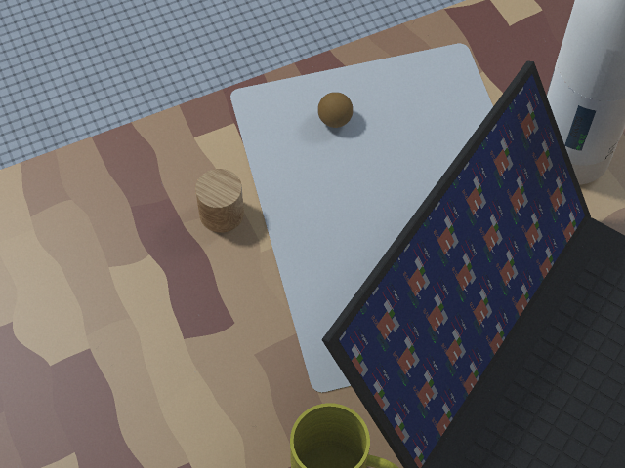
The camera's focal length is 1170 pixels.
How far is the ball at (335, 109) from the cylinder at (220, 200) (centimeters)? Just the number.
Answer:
17.6
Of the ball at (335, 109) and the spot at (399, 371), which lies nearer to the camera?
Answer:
spot at (399, 371)
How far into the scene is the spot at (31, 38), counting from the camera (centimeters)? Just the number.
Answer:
227.5
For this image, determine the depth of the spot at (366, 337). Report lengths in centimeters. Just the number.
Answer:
100.5
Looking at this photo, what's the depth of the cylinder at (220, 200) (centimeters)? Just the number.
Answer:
121.2
